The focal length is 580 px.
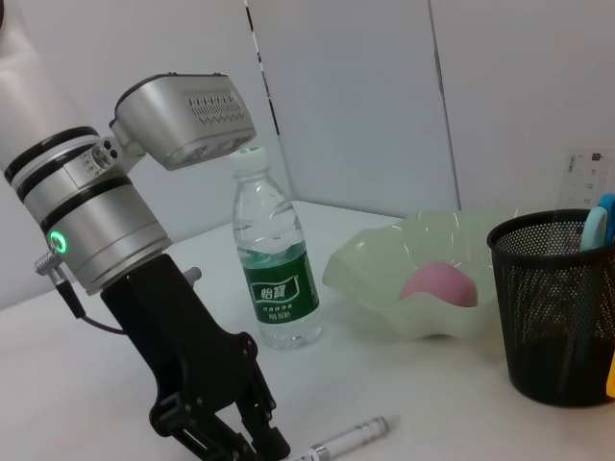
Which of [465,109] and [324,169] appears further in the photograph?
[324,169]

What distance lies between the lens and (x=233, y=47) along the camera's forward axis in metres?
0.937

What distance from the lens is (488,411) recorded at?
37.9 centimetres

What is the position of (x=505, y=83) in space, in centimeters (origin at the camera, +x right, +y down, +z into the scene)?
(18.9, -14.7, 57.8)

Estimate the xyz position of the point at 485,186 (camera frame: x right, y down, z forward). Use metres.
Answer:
(0.192, -0.051, 0.653)

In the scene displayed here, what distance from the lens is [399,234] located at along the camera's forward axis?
1.974 feet

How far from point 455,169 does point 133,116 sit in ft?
1.527

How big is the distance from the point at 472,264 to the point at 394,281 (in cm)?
7.7

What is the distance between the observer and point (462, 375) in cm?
42.2

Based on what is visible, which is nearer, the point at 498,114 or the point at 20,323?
the point at 498,114

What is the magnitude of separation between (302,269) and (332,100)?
1.324 ft

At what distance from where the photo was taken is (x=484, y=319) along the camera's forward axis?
1.430 ft

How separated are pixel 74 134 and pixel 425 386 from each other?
0.284 m

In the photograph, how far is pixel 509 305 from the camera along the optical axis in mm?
368

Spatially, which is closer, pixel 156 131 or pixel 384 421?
pixel 156 131

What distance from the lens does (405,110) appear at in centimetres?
71.7

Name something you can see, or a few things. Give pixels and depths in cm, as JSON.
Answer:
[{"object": "pale green fruit plate", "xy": [375, 279], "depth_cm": 57.2}, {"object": "bottle", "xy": [274, 279], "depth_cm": 49.1}, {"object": "peach", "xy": [437, 284], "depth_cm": 46.8}, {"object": "pen", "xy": [351, 441], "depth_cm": 37.8}]

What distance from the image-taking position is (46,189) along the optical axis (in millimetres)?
304
